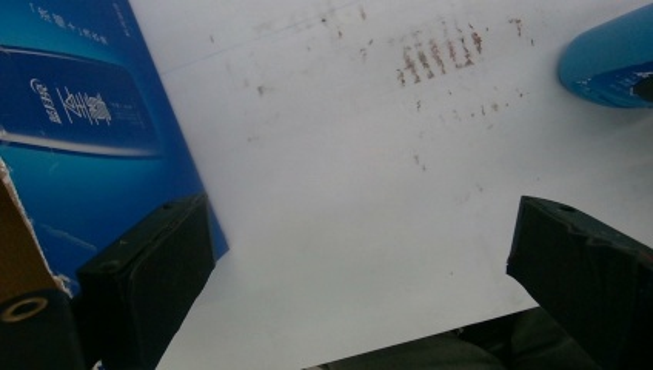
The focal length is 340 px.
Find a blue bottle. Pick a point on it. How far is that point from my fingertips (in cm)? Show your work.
Where the fingertips would meet: pixel (355, 207), depth ≈ 11.4 cm
Blue bottle: pixel (606, 60), depth ≈ 22.1 cm
Forward = object depth - fingertip depth = 22.1 - 11.4 = 10.7 cm
Right of the fingertips ≈ 17.6 cm
Down from the fingertips ≈ -9.0 cm
Straight-line distance = sqrt(forward^2 + right^2 + down^2) = sqrt(10.7^2 + 17.6^2 + (-9.0)^2) = 22.5 cm
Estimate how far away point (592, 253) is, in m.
0.068
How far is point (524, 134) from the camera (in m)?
0.279
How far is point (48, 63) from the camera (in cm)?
16.8
